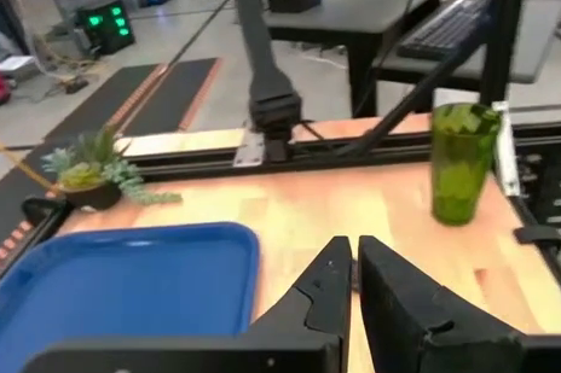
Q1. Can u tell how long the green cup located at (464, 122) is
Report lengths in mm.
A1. 166 mm

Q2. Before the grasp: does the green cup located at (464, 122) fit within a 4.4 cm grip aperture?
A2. Nope

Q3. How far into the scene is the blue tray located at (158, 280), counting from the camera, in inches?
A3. 20.8 in

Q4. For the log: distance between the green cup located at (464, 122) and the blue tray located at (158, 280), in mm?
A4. 458 mm

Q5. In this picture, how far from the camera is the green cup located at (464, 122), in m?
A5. 0.507 m

